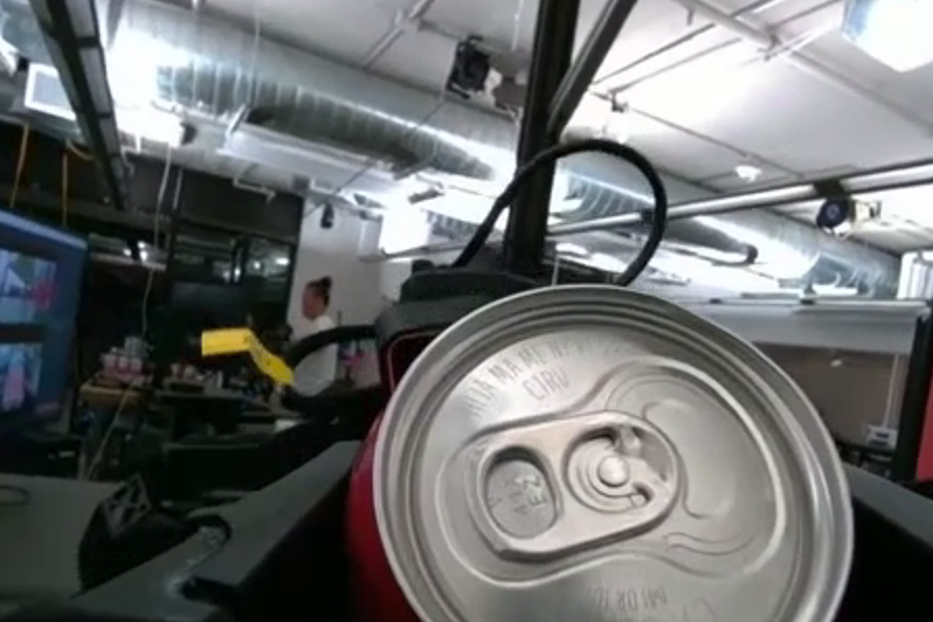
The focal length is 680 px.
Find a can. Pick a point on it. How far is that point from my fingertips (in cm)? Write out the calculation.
Where the fingertips would meet: pixel (569, 490), depth ≈ 11.0 cm
Can: pixel (600, 514), depth ≈ 7.1 cm
Forward = object depth - fingertip depth = 7.1 - 11.0 = -3.9 cm
Right of the fingertips ≈ 0.0 cm
Down from the fingertips ≈ -0.4 cm
Distance = sqrt(forward^2 + right^2 + down^2) = sqrt((-3.9)^2 + 0.0^2 + (-0.4)^2) = 3.9 cm
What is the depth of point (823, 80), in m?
3.647
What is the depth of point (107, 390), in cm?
352.3
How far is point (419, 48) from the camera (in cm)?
388.6
